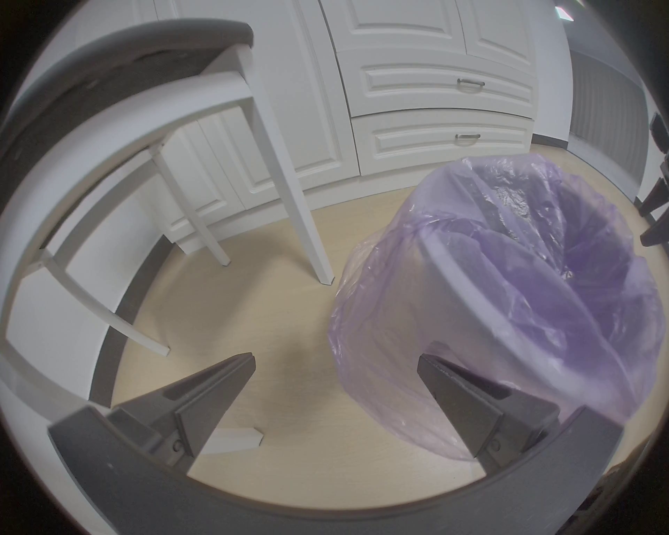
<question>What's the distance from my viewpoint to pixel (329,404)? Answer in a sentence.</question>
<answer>In camera coordinates, pixel (329,404) has a depth of 0.24 m.</answer>
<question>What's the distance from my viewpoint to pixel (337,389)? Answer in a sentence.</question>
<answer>In camera coordinates, pixel (337,389) has a depth of 0.25 m.</answer>
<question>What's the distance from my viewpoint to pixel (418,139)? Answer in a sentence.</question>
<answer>In camera coordinates, pixel (418,139) has a depth of 0.45 m.</answer>
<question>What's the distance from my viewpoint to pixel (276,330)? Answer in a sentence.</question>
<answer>In camera coordinates, pixel (276,330) has a depth of 0.35 m.</answer>
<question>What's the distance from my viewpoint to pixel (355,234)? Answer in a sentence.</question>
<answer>In camera coordinates, pixel (355,234) has a depth of 0.48 m.</answer>
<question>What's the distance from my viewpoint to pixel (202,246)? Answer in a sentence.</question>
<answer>In camera coordinates, pixel (202,246) has a depth of 0.66 m.</answer>
